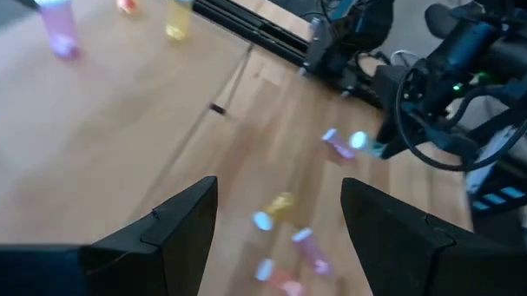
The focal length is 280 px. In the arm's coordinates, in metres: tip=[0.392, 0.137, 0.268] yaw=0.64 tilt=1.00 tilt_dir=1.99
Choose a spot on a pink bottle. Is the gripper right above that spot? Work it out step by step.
Pink bottle: pixel (54, 10)
Where the gripper would land: (217, 263)
Offset right in the picture ≈ -0.161 m
Offset up in the picture ≈ 0.171 m
Picture right, in the arm's axes = (cos(yaw), sin(yaw)) = (cos(0.64), sin(0.64)) = (0.802, 0.597)
Picture up, in the arm's axes = (-sin(yaw), cos(yaw)) = (-0.597, 0.802)
Move = offset right * picture right + offset up * picture up = -0.161 * (0.802, 0.597) + 0.171 * (-0.597, 0.802) = (-0.231, 0.041) m
New position = tip + move = (0.392, 0.137) + (-0.231, 0.041) = (0.161, 0.178) m
Distance to move = sqrt((-0.231)^2 + 0.041^2) = 0.235 m
Lined up (within 0.02 m)? 0.235 >= 0.02, so no
